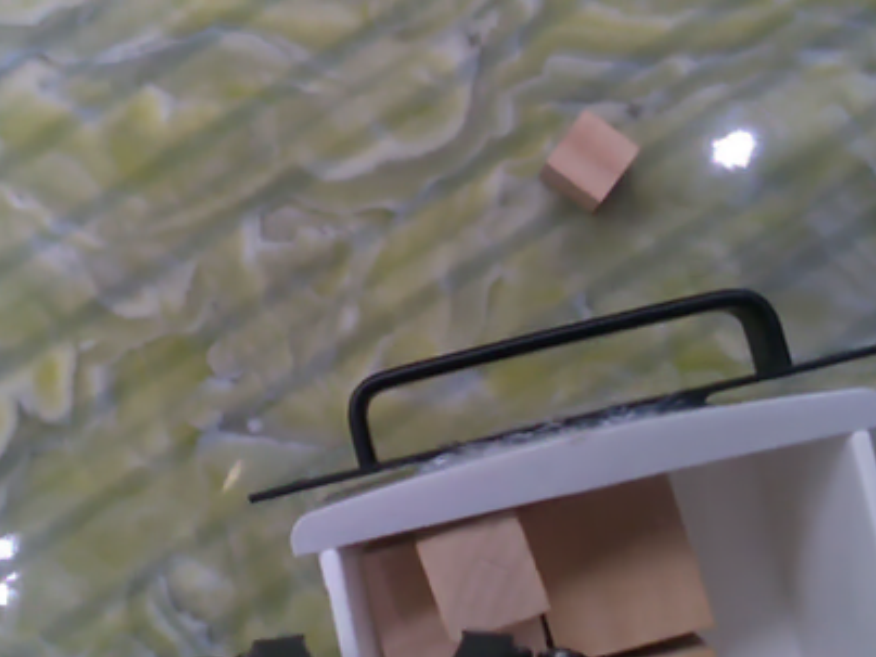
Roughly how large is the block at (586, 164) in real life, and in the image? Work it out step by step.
True span ≈ 3.4 cm
Edge pixels: (565, 194), (612, 130)
Span in pixels = √((612 - 565)² + (194 - 130)²) = 79 px
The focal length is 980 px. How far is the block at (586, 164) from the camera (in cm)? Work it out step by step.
Depth = focal length · true span / span in pixels = 980 · 3.4 / 79 = 42.2 cm
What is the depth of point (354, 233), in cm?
46.3
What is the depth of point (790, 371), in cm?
32.5
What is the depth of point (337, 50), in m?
0.464
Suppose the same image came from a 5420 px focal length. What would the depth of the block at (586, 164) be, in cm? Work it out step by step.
Depth = focal length · true span / span in pixels = 5420 · 3.4 / 79 = 233.3 cm
